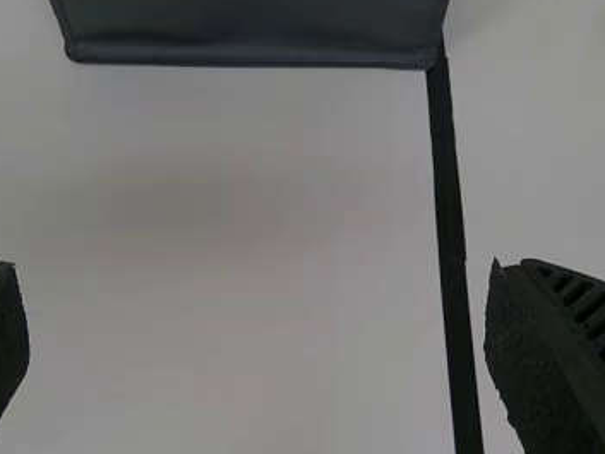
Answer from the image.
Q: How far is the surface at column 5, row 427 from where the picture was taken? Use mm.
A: 419 mm, roughly.
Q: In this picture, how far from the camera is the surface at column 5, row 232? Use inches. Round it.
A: I'd estimate 19 in.
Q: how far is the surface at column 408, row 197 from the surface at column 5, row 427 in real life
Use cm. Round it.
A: About 31 cm, straight-line.
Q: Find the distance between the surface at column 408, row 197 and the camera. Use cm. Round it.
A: 49 cm from the camera.
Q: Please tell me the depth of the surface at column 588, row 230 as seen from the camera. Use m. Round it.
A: Roughly 0.48 m from the viewpoint.
